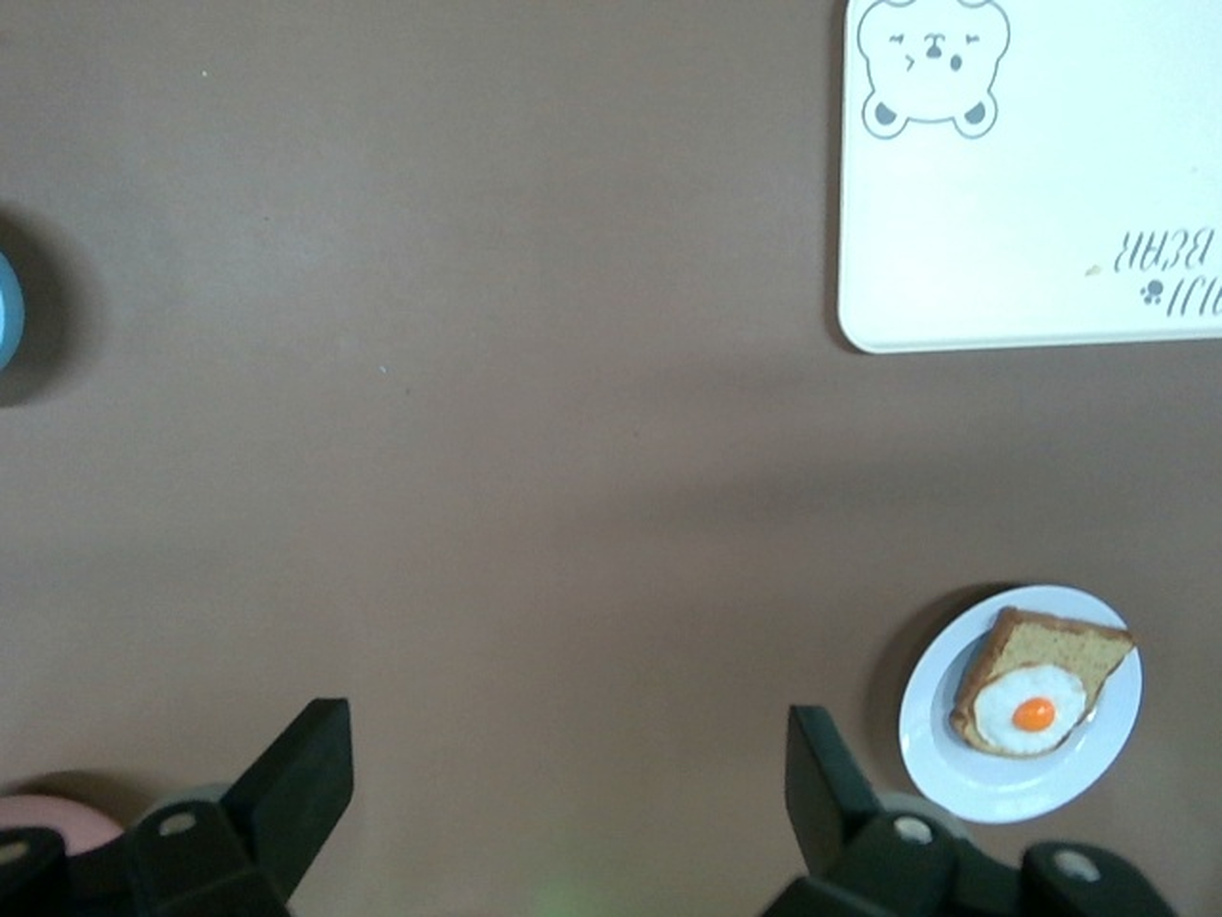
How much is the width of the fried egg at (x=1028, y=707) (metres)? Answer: about 0.09 metres
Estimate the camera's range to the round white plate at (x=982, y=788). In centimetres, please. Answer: about 64 centimetres
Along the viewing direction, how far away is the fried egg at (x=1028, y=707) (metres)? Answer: about 0.61 metres
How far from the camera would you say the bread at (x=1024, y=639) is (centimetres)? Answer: about 59 centimetres
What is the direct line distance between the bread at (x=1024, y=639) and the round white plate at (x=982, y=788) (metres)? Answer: about 0.15 metres
